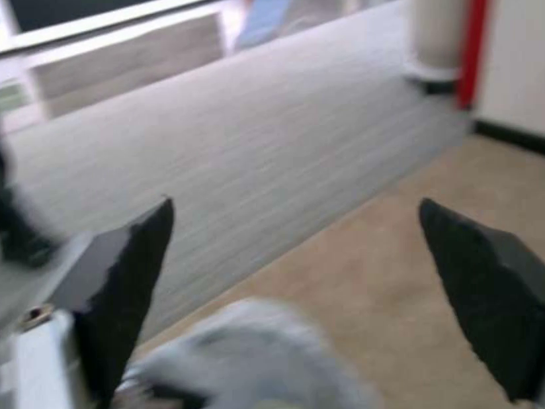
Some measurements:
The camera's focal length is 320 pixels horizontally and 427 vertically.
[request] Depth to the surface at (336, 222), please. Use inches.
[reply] It's 37.2 inches away.
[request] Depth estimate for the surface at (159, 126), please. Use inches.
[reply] 72.6 inches, roughly.
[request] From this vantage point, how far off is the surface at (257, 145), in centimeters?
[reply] Its depth is about 144.4 centimeters.
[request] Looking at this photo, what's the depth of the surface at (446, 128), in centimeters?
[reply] Approximately 124.5 centimeters.
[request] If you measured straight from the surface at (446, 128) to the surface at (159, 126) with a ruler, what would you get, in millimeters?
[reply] roughly 1472 millimeters
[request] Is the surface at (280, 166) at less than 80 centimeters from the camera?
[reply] No.
